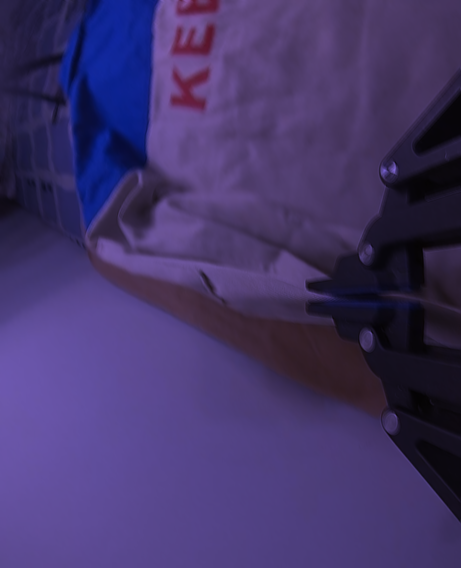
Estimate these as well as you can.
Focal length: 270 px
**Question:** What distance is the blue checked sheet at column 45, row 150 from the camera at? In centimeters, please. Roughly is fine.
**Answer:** 48 centimeters.

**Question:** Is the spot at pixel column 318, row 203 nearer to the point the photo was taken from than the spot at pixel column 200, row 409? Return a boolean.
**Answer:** True

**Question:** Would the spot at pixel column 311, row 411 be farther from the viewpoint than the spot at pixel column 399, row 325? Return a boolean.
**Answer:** True

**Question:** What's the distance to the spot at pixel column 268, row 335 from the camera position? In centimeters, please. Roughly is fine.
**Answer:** 31 centimeters.

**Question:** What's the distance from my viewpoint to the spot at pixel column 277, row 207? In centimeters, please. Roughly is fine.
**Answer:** 22 centimeters.

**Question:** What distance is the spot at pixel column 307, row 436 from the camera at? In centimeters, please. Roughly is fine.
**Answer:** 29 centimeters.

